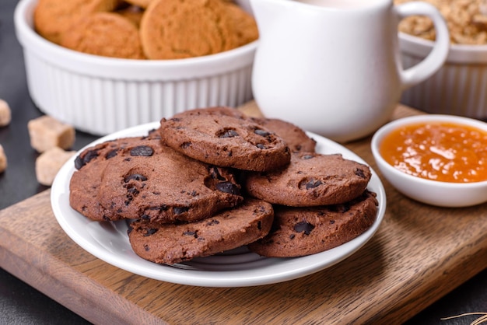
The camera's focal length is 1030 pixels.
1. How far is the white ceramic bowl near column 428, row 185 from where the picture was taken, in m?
It's roughly 0.506m from the lens.
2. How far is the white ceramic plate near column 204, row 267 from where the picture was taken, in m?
It's roughly 0.451m from the lens.
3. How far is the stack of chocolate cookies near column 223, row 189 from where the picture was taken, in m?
It's roughly 0.443m from the lens.
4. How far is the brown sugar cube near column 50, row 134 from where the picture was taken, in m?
It's roughly 0.593m from the lens.
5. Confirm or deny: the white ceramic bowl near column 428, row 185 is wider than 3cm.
yep
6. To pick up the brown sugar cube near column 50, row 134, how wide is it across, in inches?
0.7in
